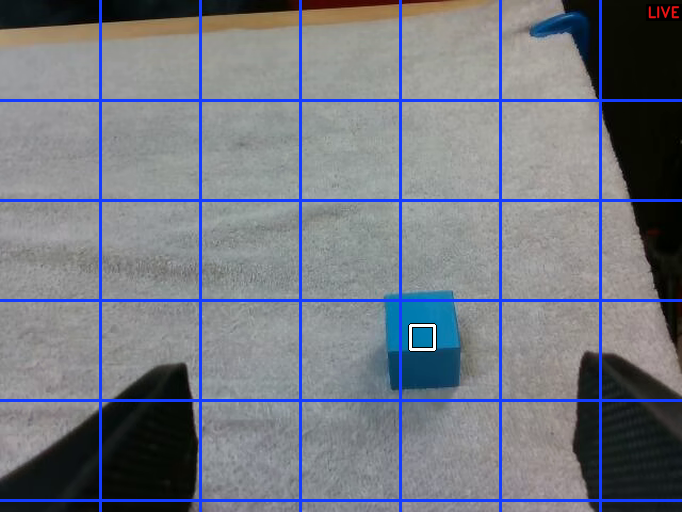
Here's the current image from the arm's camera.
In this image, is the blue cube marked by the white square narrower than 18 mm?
no
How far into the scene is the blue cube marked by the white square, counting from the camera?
337 mm
